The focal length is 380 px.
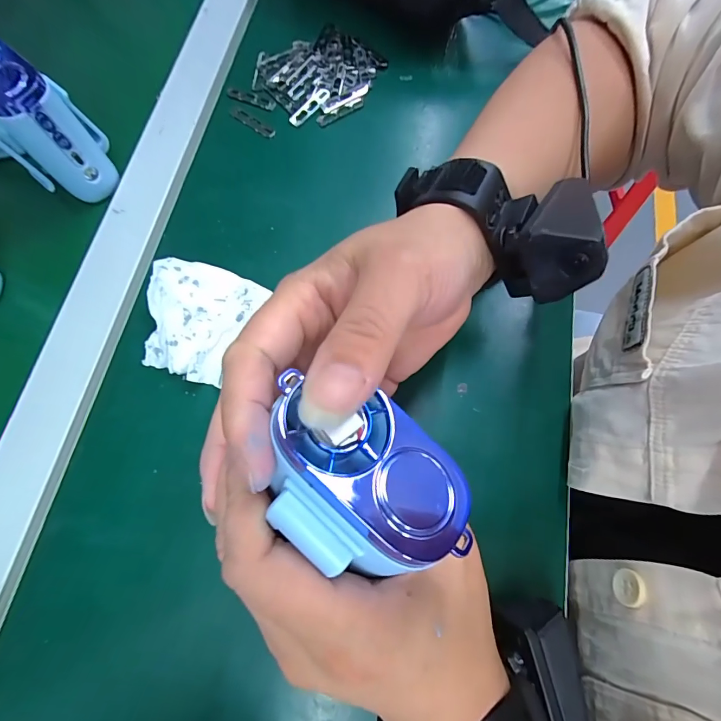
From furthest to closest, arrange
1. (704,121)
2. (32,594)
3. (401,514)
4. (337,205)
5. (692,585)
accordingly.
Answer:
(337,205) → (32,594) → (704,121) → (692,585) → (401,514)

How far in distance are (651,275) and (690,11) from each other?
13.9 cm

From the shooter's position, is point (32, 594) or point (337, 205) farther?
point (337, 205)

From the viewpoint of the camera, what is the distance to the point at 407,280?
0.124m

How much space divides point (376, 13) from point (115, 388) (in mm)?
384

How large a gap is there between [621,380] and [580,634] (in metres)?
0.135

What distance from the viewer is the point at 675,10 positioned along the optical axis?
0.652ft

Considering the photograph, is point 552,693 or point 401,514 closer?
point 401,514

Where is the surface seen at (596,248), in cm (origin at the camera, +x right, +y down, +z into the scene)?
(8.7, -4.1, 14.2)

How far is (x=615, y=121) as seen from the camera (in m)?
0.226

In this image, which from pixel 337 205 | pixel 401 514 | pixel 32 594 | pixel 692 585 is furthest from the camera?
pixel 337 205

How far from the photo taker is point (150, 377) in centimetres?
24.7

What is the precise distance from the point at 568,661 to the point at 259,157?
1.199 ft

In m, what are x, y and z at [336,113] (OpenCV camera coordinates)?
(-0.019, -0.202, 0.313)

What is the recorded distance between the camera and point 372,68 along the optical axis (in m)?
0.326

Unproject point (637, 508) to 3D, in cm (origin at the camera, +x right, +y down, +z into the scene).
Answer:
(13.0, 7.0, 18.0)

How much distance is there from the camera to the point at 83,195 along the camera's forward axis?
28.5cm

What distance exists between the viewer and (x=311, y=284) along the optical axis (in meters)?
0.145

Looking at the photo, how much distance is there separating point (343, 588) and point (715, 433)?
0.524ft

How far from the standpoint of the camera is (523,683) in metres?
0.165

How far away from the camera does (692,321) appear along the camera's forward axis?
0.567 feet

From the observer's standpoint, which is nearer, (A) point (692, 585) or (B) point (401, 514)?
(B) point (401, 514)

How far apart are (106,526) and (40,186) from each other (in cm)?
24.2
